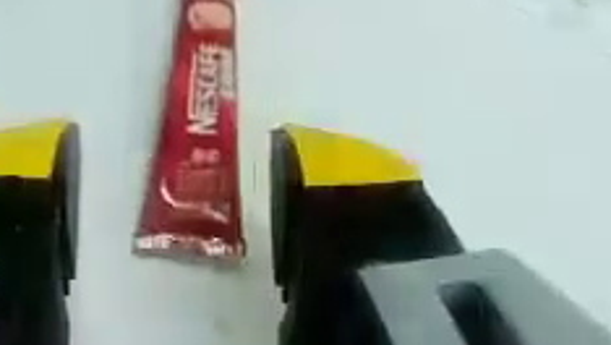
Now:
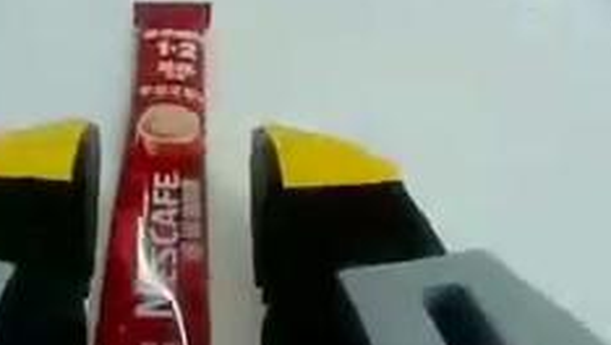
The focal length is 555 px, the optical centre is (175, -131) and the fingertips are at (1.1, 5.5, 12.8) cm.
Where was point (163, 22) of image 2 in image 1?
out of view
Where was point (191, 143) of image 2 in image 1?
[228, 30]
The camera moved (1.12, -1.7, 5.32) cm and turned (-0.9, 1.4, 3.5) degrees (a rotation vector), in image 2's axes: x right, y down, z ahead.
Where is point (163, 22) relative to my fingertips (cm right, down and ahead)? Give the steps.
Match in image 1: out of view, so can't triangulate
Estimated depth ≈ 18.0 cm
Right of the camera = (x − centre x) × depth / focal length = (163 − 175) × 18.0 / 555 = -0.4 cm
Down from the camera = (y − centre y) × depth / focal length = (22 − (-131)) × 18.0 / 555 = 5.0 cm
From the fingertips = (right, down, depth) − fingertips = (-0.4, 5.0, 18.0) − (1.1, 5.5, 12.8) = (-1.5, -0.5, 5.2) cm
If I closed now, would that point be between the fingertips? no
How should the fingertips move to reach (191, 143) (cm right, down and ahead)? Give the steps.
Match in image 1: (228, 30)
Lens distortion: too large to triangulate
Estimated depth ≈ 13.0 cm
Right of the camera ≈ 0.4 cm
Down from the camera ≈ 7.0 cm
From the fingertips = (right, down, depth) − fingertips = (0.4, 7.0, 13.0) − (1.1, 5.5, 12.8) = (-0.7, 1.5, 0.2) cm
If I closed now, would that point be between the fingertips? maybe
